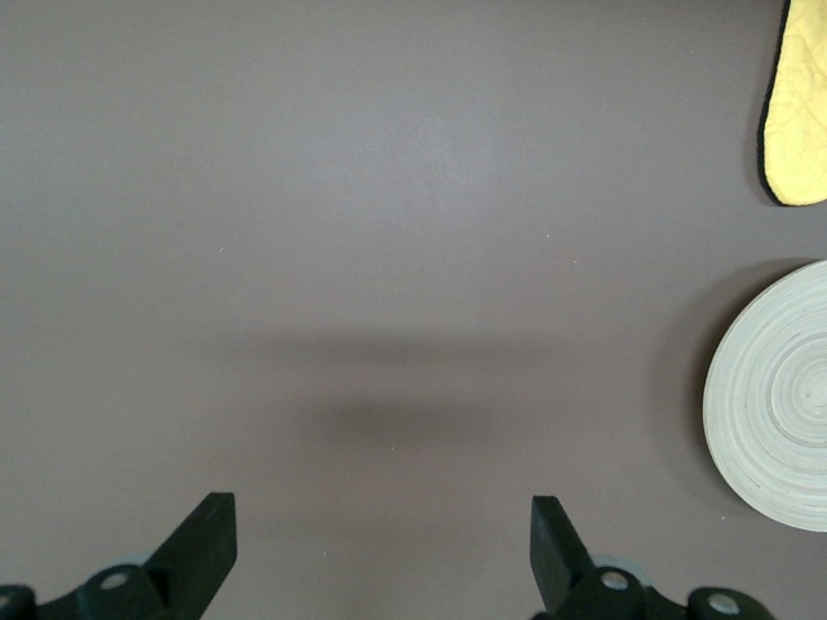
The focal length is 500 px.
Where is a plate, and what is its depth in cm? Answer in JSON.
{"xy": [765, 393], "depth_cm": 52.6}
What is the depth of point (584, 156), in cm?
50.6
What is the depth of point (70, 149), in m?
0.50
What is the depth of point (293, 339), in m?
0.53
